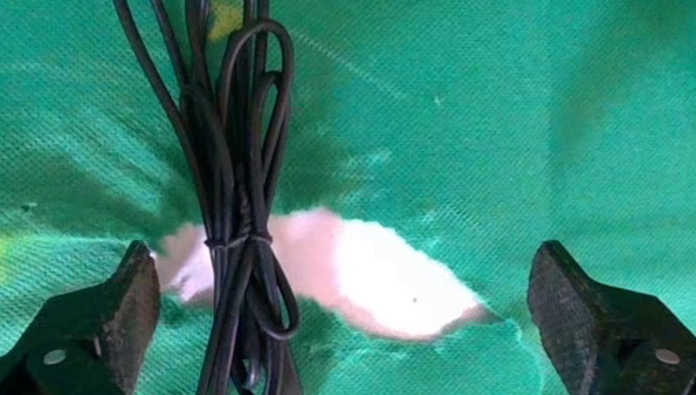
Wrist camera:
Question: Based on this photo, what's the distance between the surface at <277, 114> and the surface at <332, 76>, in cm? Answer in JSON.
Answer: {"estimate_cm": 2.1}

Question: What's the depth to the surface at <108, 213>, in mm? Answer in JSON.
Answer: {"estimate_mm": 149}

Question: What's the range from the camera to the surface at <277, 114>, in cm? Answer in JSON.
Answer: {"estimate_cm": 15.2}

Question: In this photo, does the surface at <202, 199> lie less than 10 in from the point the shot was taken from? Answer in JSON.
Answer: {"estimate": true}

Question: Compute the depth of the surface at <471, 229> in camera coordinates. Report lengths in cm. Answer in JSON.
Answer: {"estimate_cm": 17.4}

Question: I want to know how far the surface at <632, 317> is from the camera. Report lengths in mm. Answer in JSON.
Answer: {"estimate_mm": 117}

